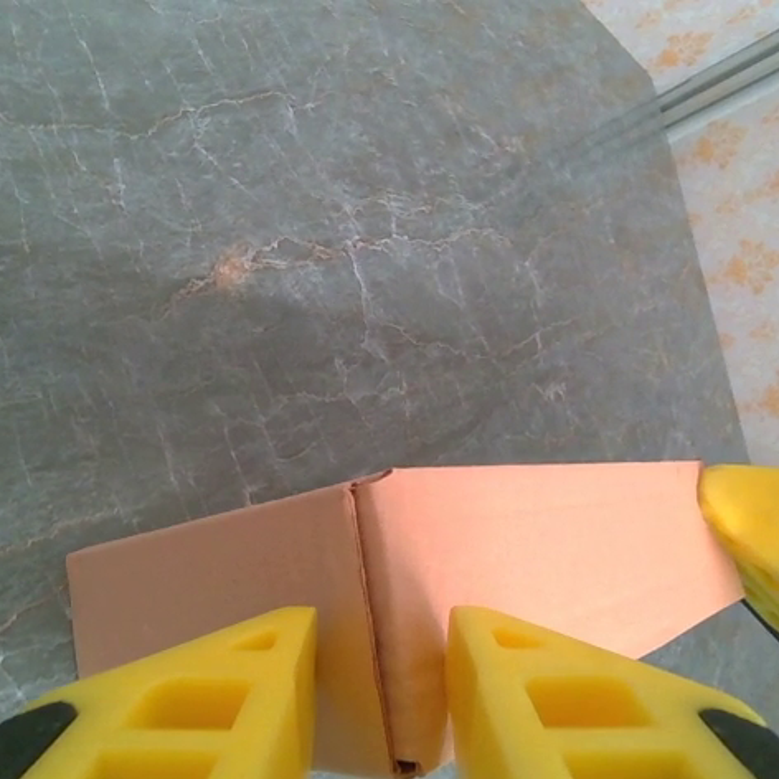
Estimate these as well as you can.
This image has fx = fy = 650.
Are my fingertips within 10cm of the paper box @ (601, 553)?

yes

